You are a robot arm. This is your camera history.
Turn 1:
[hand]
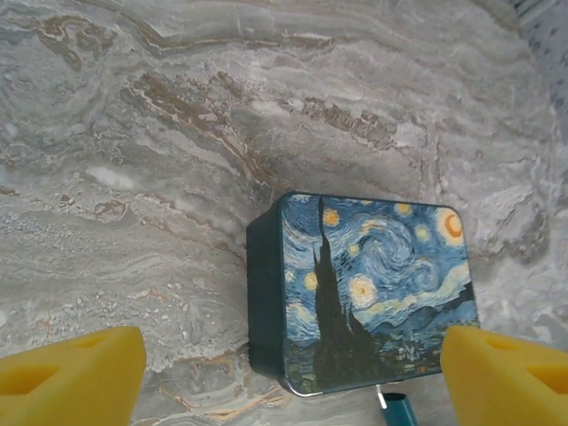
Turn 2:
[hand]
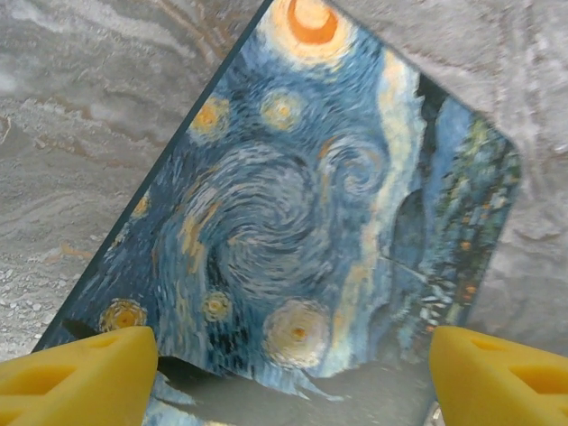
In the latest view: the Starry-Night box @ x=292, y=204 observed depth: 11.9 centimetres
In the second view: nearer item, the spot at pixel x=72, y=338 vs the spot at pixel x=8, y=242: the spot at pixel x=72, y=338
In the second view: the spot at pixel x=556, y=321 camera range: 24.1 centimetres
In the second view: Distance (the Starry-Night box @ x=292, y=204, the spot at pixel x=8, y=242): 14.0 centimetres
